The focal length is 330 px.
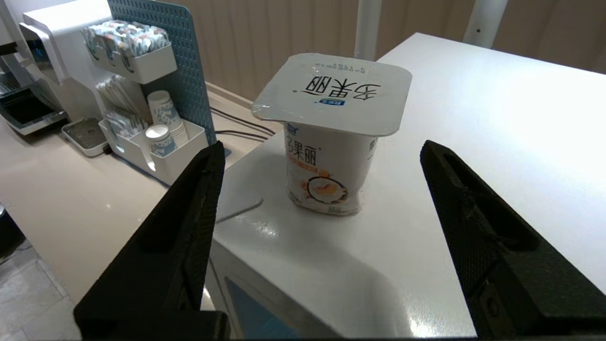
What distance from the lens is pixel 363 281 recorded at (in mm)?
144

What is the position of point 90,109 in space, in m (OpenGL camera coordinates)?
(-0.697, 0.199, -1.070)

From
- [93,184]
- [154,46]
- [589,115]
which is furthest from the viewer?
[93,184]

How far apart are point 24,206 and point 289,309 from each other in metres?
0.988

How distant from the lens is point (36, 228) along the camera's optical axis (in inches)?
30.60

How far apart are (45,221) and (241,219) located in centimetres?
86.2

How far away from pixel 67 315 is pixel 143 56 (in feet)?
4.811

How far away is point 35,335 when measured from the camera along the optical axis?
1470mm

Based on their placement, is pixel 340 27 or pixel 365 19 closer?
pixel 365 19

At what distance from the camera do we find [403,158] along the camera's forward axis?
0.671 ft

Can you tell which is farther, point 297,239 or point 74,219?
point 74,219

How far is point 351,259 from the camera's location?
152mm

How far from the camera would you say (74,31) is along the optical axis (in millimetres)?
803

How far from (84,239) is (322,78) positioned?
806 millimetres

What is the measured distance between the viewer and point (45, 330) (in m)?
1.493

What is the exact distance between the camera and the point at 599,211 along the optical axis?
0.560ft

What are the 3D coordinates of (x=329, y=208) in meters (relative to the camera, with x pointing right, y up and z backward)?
(0.013, -0.019, -0.170)

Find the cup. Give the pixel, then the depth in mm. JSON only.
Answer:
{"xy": [335, 138], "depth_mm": 141}
